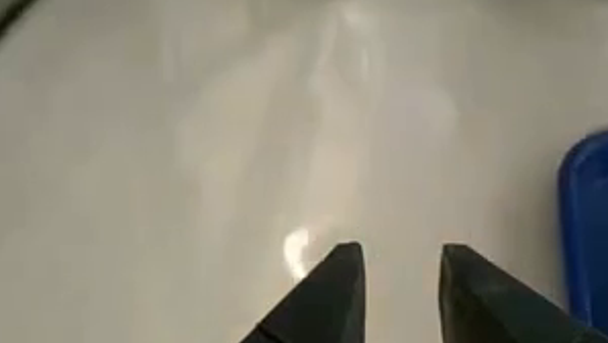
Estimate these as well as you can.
Query: Which object, the spot at pixel [9, 160] or the spot at pixel [23, 292], has more distance to the camera?
Result: The spot at pixel [9, 160]
Query: The spot at pixel [129, 156] — depth?
Result: Approx. 16.6 in
Query: Report the depth value at the spot at pixel [500, 246].
Result: Approx. 14.5 in
Query: Looking at this photo, what's the depth of the spot at pixel [256, 160]?
Result: Approx. 16.5 in
